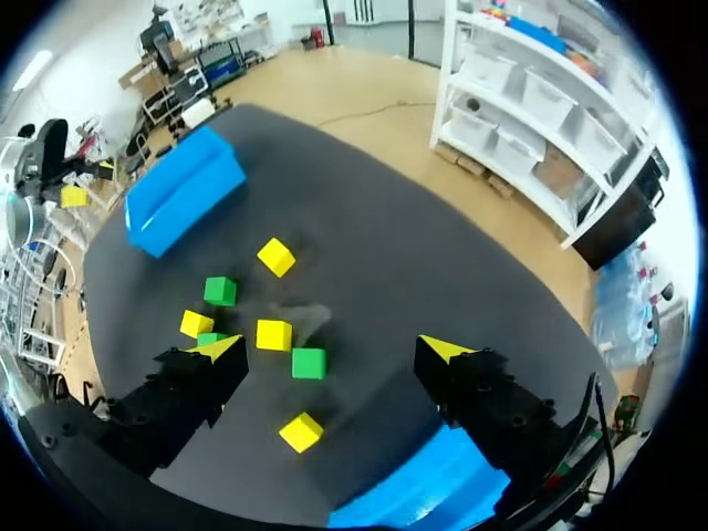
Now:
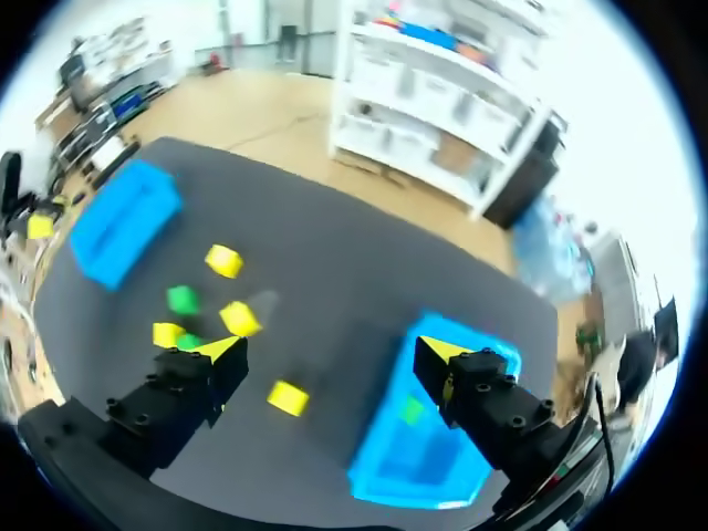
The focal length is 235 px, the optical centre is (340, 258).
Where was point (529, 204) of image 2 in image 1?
[621, 247]
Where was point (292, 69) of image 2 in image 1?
[398, 52]
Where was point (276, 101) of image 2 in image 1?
[378, 82]
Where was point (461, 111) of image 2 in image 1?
[570, 125]
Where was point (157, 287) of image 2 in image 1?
[200, 270]
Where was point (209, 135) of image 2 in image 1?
[306, 107]
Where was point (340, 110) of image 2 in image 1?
[445, 100]
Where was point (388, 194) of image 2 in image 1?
[486, 201]
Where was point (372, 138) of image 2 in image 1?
[476, 137]
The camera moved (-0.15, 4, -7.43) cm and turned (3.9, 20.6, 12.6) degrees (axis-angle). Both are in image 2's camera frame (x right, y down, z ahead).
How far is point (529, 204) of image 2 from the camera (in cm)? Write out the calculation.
Match in image 1: (621, 247)
Lens distortion: too large to triangulate
Estimated depth ≈ 117.6 cm
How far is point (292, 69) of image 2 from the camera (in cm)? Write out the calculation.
Match in image 1: (398, 52)
Lens distortion: too large to triangulate
Estimated depth ≈ 243.8 cm
